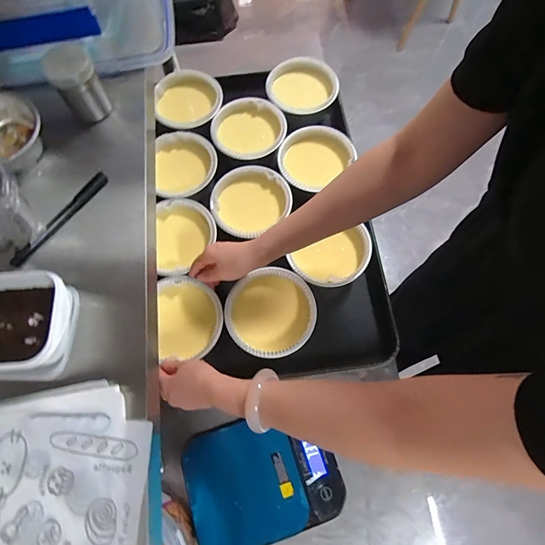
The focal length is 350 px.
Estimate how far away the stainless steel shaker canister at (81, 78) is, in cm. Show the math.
Opposite edges: (56, 45), (95, 123)
Actual size across the view ≈ 10.7 cm
Apparent size = sqrt((95 - 56)^2 + (123 - 45)^2) = 87 px
Depth = focal length * actual size / apparent size = 350 * 10.7 / 87 = 43.0 cm
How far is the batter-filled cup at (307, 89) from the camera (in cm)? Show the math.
Opposite edges: (265, 85), (339, 85)
Actual size across the view ≈ 14.7 cm
Apparent size = 339 - 265 = 74 px
Depth = focal length * actual size / apparent size = 350 * 14.7 / 74 = 69.5 cm
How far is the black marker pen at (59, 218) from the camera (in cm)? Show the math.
Opposite edges: (11, 266), (105, 175)
Actual size across the view ≈ 14.8 cm
Apparent size = sqrt((105 - 11)^2 + (266 - 175)^2) = 131 px
Depth = focal length * actual size / apparent size = 350 * 14.8 / 131 = 39.5 cm
